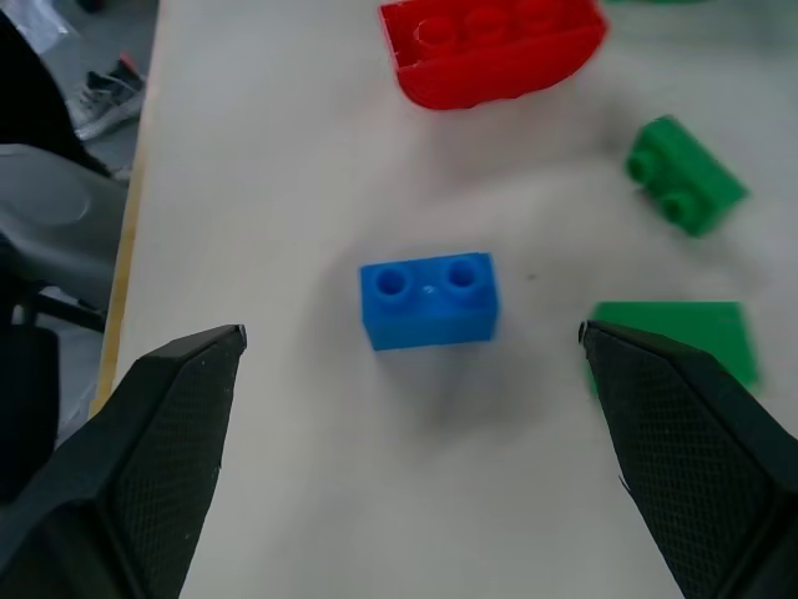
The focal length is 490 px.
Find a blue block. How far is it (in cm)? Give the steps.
Location: (429, 301)
Edges: (362, 307), (496, 295)
Apparent size = √((496 - 362)² + (307 - 295)²) = 135 px
Actual size ≈ 3.0 cm
Depth = focal length · actual size / apparent size = 490 · 3.0 / 135 = 10.9 cm
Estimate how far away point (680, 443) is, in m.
0.070
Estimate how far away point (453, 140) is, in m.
0.155
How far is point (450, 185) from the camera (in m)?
0.149
